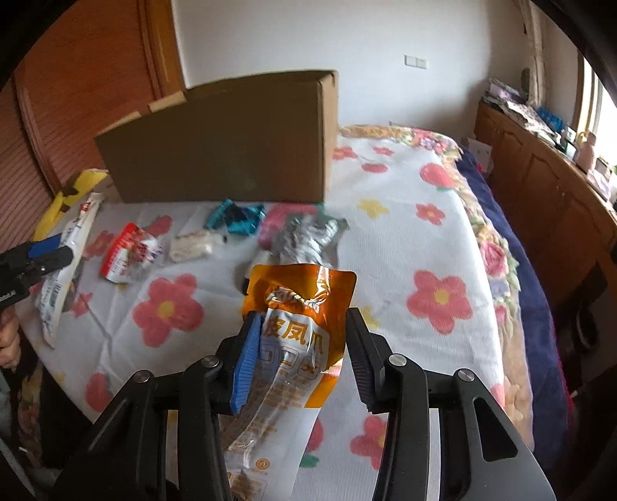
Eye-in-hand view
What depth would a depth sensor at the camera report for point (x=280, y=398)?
0.090 m
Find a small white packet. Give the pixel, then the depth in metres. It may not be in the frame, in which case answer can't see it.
(x=191, y=245), 0.195 m
